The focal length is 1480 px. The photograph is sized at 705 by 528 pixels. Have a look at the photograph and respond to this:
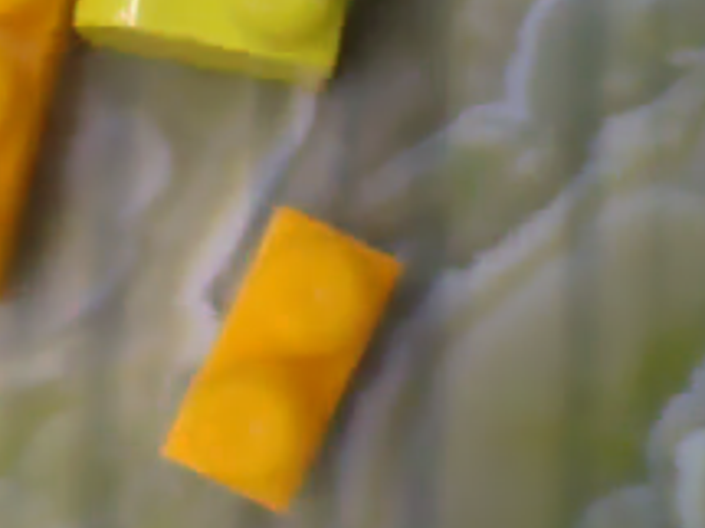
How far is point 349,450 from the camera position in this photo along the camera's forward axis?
0.369 m

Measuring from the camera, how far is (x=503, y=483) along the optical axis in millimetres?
372

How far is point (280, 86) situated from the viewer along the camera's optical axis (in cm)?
37.1

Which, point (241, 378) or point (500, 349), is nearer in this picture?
point (241, 378)

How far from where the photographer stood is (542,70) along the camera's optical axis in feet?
1.233

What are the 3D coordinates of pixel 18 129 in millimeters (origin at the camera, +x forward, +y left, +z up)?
(344, 78, 32)

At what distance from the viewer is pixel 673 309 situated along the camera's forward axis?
376 mm

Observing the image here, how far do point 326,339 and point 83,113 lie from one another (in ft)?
0.320

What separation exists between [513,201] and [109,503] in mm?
125

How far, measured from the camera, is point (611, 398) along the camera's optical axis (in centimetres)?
37.4

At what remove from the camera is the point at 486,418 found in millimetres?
372

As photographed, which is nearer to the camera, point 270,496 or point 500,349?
point 270,496

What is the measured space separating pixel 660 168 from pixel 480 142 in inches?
1.82

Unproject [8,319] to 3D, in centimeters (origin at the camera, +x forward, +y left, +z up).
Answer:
(36.5, 8.5, -1.4)

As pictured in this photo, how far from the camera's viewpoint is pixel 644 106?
1.238 ft

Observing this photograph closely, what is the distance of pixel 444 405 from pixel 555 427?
0.028m

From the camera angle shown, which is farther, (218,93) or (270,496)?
(218,93)

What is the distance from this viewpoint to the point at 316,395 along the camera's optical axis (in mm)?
326

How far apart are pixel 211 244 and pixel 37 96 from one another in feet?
0.185

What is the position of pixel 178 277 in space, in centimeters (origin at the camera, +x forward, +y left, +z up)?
(36.8, 4.3, -0.3)

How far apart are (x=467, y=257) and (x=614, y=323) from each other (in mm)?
41
